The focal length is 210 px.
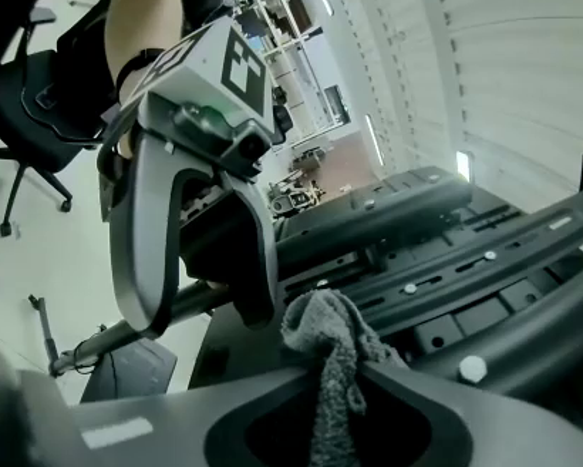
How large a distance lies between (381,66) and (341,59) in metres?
1.68

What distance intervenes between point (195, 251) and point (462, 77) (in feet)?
8.68

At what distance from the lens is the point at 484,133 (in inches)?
58.67

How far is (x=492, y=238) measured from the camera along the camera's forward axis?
164mm

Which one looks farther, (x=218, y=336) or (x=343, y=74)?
(x=343, y=74)

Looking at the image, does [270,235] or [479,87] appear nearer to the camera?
[270,235]

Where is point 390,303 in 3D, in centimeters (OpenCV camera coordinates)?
(8.9, 6.5, 17.5)

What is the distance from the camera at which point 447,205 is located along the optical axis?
221 millimetres

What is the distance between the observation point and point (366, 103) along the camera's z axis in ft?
14.53

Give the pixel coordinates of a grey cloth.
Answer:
(324,452)

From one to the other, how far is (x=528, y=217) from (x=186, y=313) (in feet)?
1.63

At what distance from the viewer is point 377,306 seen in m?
0.18

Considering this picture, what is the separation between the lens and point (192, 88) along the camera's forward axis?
0.11 meters

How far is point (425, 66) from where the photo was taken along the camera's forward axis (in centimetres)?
196.6

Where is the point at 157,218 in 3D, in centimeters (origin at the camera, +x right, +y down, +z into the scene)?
(-5.9, -0.7, 9.2)

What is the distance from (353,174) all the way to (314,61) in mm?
2830

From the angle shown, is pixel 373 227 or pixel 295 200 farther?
pixel 295 200

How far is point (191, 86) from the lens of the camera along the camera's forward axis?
0.353ft
